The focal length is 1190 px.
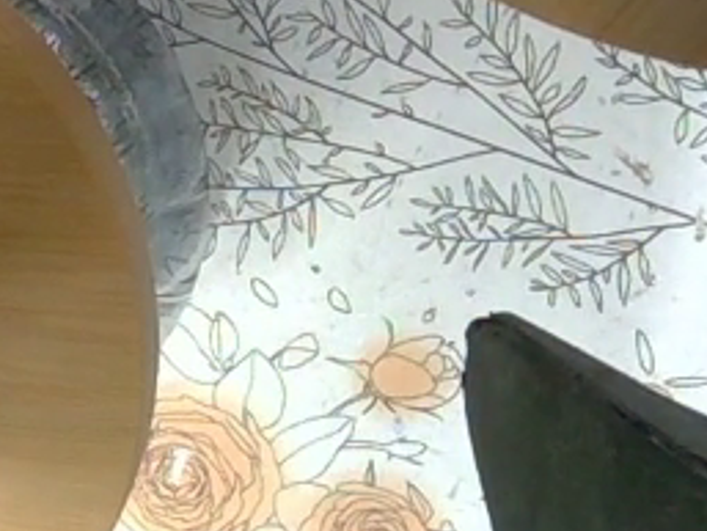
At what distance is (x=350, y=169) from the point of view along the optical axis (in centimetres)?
24.4

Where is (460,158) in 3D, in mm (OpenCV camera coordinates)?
(20, -21, 243)

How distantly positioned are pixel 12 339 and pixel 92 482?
0.022 meters

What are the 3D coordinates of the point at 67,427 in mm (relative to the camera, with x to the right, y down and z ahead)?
(-36, 21, 148)

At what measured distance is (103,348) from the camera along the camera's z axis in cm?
14.4

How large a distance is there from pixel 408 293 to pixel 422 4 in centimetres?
5.8

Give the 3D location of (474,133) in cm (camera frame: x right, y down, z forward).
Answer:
(2.3, -2.6, 24.1)

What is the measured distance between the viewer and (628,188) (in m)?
0.243

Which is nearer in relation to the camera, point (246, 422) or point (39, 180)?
point (39, 180)

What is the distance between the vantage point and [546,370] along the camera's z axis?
0.128 meters

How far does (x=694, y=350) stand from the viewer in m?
0.251

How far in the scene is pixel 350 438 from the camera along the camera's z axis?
260 mm

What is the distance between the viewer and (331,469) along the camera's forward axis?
262mm

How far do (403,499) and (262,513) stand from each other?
0.100 ft

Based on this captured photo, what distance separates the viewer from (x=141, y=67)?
0.232 meters

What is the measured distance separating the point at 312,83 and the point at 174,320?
0.193 ft

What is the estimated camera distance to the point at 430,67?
0.238 m

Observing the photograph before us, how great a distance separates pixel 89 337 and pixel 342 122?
109 mm

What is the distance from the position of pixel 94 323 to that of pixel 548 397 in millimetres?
54
